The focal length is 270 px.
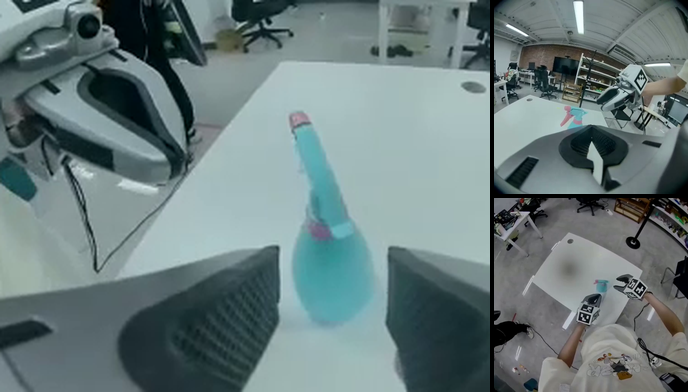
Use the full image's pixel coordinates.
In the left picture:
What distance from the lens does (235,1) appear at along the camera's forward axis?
2.521 metres

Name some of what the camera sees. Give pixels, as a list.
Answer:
- bottle (332, 259)

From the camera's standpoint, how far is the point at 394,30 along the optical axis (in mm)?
1971

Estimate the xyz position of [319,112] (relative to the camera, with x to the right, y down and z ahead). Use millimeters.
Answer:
(143, -162, 510)

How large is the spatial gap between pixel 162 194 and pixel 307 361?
1.532 meters

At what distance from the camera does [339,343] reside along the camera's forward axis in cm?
26.3

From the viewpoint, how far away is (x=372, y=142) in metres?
0.417

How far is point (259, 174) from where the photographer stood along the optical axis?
447mm

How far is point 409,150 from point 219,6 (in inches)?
131.11

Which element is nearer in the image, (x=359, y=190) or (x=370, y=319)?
(x=370, y=319)

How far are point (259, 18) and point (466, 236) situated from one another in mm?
3066

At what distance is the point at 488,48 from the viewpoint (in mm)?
1513

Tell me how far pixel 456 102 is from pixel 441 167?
19.9 centimetres

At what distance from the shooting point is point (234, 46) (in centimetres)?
292.4

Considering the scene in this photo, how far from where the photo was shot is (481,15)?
4.316ft

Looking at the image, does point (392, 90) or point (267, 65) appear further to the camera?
point (267, 65)

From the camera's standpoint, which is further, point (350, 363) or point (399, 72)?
point (399, 72)

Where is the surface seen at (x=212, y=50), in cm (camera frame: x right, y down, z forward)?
(-47.8, -171.5, 310.6)
